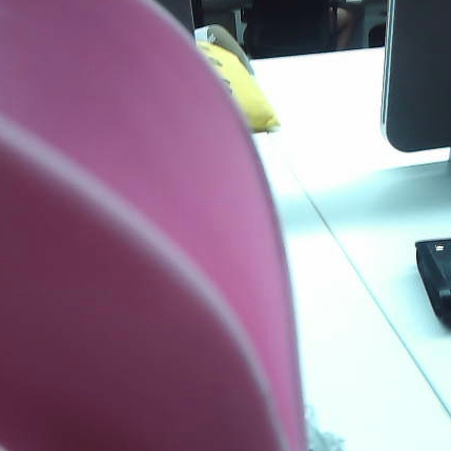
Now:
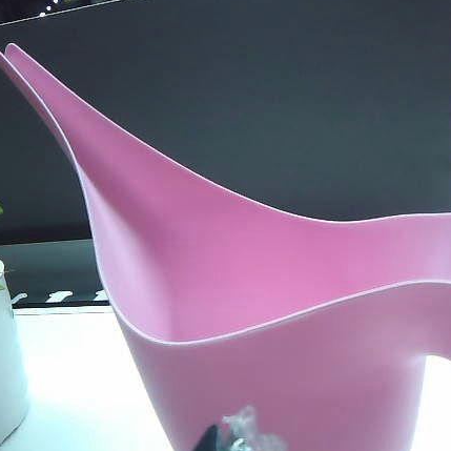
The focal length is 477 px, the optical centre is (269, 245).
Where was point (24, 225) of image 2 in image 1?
out of view
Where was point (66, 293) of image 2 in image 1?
out of view
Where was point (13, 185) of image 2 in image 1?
out of view
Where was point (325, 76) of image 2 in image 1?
out of view
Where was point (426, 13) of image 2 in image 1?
out of view
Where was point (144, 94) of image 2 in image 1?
out of view
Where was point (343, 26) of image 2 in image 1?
out of view
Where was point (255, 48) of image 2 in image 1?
out of view
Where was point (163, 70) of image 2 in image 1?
out of view
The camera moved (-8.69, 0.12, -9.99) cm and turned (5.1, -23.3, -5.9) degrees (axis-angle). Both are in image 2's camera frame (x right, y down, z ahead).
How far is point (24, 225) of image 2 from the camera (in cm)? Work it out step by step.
In image 1: out of view, so can't triangulate
Depth ≈ 77.7 cm
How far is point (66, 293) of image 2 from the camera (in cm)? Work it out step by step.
In image 1: out of view, so can't triangulate
Depth ≈ 65.8 cm
